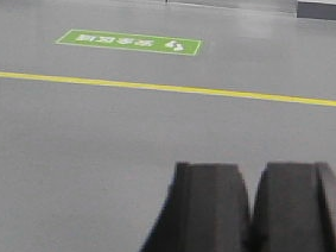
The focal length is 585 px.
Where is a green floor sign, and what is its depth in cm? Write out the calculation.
Location: (129, 43)
Endpoints: (61, 36), (200, 48)
Span in pixels = sqrt((200 - 61)**2 + (48 - 36)**2) = 140 px
True span ~ 74.6 cm
Depth = focal length * true span / span in pixels = 585 * 74.6 / 140 = 311.7 cm
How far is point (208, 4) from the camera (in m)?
3.994
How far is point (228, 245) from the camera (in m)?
0.093
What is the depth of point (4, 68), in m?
2.689
